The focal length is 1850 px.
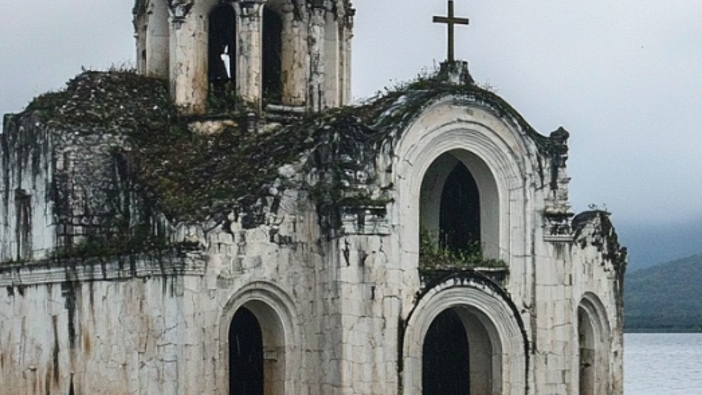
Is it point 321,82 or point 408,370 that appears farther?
point 321,82

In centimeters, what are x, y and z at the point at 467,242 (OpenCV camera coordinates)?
(274, 105, 4340)

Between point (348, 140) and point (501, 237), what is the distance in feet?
14.5

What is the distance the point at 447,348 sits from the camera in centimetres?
4344

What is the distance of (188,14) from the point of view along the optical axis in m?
46.1

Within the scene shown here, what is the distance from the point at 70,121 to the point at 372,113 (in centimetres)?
797

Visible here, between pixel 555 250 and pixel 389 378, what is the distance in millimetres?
5175

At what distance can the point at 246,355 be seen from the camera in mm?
43691

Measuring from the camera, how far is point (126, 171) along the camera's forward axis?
1688 inches

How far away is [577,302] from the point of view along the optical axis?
42157 millimetres

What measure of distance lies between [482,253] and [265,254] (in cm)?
537

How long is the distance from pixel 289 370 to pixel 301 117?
8179mm

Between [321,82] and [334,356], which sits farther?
[321,82]

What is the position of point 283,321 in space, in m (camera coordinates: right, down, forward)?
(-1.44, 2.66, 39.76)

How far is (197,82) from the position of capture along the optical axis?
151 feet

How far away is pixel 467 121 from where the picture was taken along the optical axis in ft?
134

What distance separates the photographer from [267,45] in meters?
47.3

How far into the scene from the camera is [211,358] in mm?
38774

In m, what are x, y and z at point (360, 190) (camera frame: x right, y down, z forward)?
(0.20, -0.15, 39.20)

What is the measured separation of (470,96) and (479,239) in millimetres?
3821
